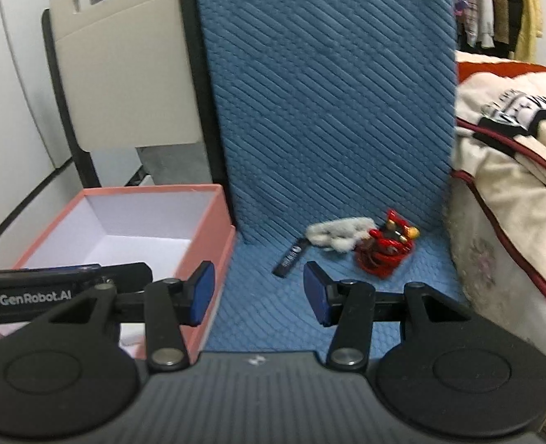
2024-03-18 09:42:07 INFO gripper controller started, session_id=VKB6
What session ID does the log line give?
VKB6
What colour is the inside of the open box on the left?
White
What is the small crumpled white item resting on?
The blue fabric surface
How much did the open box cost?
The photo doesn't show what the box cost.
In this picture, how far from the camera is the blue cushion at x=262, y=303?
Approx. 415 mm
So which is further, the point at x=58, y=224 or the point at x=292, y=331?
The point at x=58, y=224
